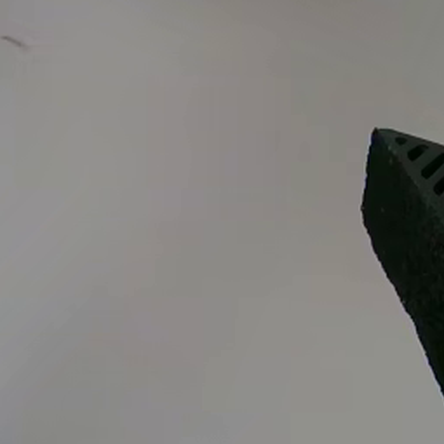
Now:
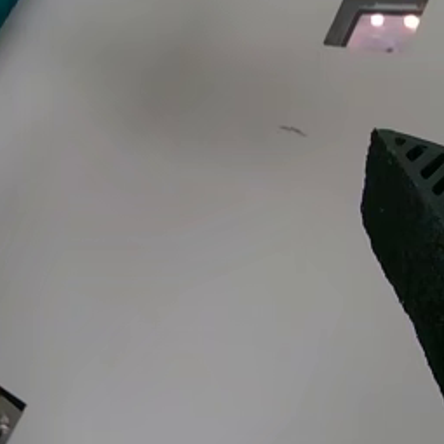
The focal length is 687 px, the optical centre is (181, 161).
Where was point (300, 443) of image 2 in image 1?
[10, 402]
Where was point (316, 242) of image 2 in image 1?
[33, 180]
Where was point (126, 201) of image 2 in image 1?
out of view
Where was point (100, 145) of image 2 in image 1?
out of view
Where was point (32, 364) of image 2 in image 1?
out of view
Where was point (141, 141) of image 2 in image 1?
out of view
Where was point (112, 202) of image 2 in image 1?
out of view
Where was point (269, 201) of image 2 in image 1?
out of view
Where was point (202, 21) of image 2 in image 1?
out of view
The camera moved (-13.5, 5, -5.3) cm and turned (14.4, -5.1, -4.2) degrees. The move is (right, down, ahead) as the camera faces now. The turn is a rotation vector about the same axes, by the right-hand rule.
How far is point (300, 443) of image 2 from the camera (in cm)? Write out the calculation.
In image 1: (10, 402)
Lens distortion: small
Without the rotation = (10, 402) rotated by (-14.4, 5.1, 4.2) degrees = (30, 598)
Shift in x = 30 - 300 = -270 px
Pixels from centre = 30 - 181 = -151 px
Depth = (focal length * move right - pixels from centre * move ahead) / shift = (687 * (-13.5) - (-151) * (-5.3)) / (-270) = (-9274.5 - 800.3) / (-270) = -10074.8 / (-270) = 37.3 cm
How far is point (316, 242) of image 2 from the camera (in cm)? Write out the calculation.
In image 1: (33, 180)
Lens distortion: small
Without the rotation = (33, 180) rotated by (-14.4, 5.1, 4.2) degrees = (84, 347)
Shift in x = 84 - 316 = -232 px
Pixels from centre = 84 - 181 = -97 px
Depth = (focal length * move right - pixels from centre * move ahead) / shift = (687 * (-13.5) - (-97) * (-5.3)) / (-232) = (-9274.5 - 514.1) / (-232) = -9788.6 / (-232) = 42.2 cm
